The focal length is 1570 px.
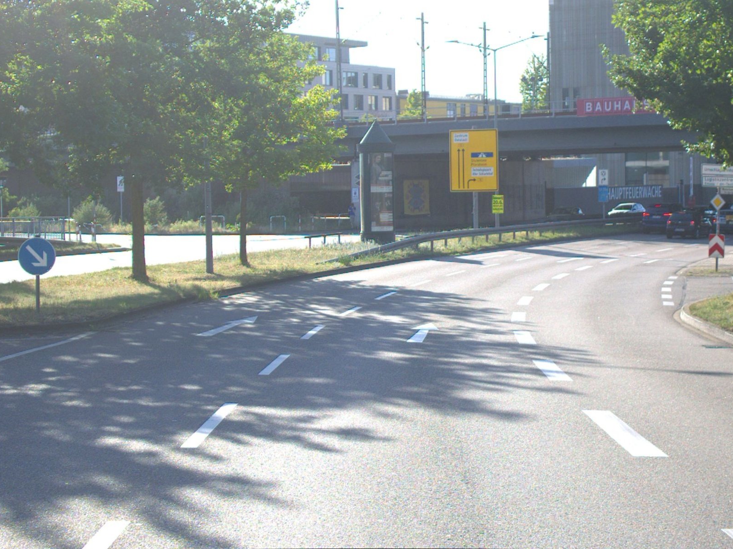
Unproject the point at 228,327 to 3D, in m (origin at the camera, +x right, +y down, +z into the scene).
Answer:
(-2.21, 0.84, 25.12)

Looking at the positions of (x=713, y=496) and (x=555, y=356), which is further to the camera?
(x=555, y=356)

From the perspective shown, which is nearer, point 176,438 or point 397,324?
point 176,438

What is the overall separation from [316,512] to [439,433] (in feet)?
12.7

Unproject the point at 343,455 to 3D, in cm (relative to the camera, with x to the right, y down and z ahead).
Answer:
(-16, 129, 1129)

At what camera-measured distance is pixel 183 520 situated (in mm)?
8630

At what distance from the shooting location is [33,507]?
8.92 meters

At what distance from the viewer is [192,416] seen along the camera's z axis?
1357 cm

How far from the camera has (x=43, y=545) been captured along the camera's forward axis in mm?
7789

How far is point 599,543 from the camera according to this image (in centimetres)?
808

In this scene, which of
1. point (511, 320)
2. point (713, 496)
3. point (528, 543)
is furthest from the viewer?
point (511, 320)

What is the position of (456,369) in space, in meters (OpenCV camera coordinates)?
(1.08, 1.13, 18.75)

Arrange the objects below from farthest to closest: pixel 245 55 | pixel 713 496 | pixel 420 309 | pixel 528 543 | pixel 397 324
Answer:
1. pixel 245 55
2. pixel 420 309
3. pixel 397 324
4. pixel 713 496
5. pixel 528 543

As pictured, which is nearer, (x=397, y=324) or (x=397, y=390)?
(x=397, y=390)

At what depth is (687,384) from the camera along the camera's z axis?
1725cm

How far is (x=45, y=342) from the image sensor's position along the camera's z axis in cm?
2135

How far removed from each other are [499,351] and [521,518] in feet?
42.3

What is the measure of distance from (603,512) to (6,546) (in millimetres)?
3394

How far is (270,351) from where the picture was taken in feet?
68.4

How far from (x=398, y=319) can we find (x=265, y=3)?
1292 centimetres

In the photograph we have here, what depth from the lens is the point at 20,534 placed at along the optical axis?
26.7 feet

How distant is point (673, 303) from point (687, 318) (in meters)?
4.81

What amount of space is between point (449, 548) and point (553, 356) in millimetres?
13087
